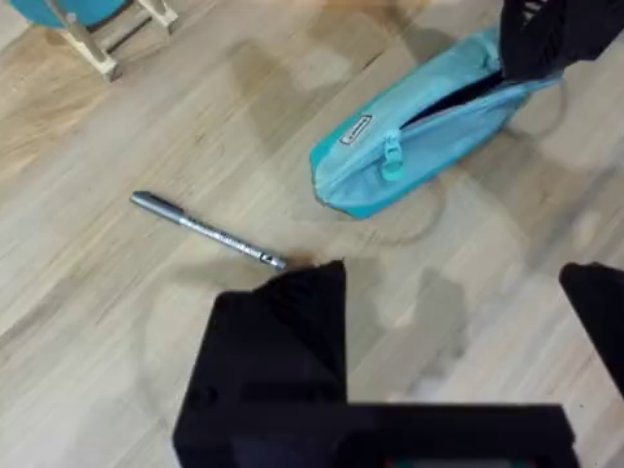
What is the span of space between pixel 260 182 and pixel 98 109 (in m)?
0.15

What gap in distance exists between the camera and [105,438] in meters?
0.39

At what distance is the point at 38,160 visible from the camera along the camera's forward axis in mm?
417

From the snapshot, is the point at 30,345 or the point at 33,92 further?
the point at 33,92

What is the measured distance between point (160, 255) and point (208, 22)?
0.713ft

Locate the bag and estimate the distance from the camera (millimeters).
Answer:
[423,124], 346 millimeters

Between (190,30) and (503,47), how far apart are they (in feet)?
0.90

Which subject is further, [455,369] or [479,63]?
[455,369]

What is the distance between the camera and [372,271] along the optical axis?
420 millimetres

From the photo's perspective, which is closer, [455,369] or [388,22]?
[455,369]

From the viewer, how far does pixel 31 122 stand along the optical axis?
42.2 cm

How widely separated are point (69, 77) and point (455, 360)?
0.42 metres

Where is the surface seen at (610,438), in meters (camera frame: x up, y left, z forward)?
(-0.186, -0.271, 0.409)

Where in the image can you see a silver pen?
(209, 232)

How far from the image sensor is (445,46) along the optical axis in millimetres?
457

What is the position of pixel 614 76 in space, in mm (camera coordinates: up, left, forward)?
(162, -309, 464)

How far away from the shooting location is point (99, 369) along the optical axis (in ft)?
1.29

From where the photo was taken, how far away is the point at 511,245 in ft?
1.41

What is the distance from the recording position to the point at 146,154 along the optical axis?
424 millimetres
